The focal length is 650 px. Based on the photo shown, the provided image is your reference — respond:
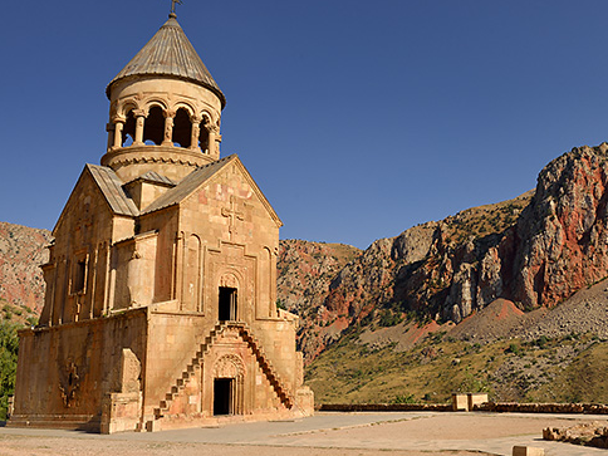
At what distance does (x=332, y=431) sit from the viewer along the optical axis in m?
17.6

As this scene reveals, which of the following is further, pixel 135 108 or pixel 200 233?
pixel 135 108

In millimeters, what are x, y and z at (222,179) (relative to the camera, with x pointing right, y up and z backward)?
(-3109, 1890, -25184)

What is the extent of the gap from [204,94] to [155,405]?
14208mm

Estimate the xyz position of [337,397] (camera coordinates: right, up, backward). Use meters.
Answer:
(3.48, -17.65, -67.70)

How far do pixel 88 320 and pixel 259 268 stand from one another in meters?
6.52

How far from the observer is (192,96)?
28.8 meters

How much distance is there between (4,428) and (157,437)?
9506 mm

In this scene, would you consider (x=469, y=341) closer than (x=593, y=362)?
No

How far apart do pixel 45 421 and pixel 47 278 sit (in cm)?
667

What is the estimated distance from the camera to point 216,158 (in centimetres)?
2954

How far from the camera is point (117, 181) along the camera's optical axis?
91.1 ft

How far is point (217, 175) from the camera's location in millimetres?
25005

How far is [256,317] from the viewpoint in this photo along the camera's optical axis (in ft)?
82.8

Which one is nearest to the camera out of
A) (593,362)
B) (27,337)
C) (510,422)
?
(510,422)

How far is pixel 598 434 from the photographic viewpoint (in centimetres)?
1175

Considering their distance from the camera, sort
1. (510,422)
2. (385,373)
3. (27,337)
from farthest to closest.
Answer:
(385,373) > (27,337) > (510,422)

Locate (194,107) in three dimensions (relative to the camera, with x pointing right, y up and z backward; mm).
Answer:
(-4820, 5308, -28792)

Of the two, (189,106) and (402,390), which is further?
(402,390)

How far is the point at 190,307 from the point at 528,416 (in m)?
11.9

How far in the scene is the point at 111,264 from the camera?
81.2ft

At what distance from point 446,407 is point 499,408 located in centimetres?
226

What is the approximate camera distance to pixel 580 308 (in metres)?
72.9
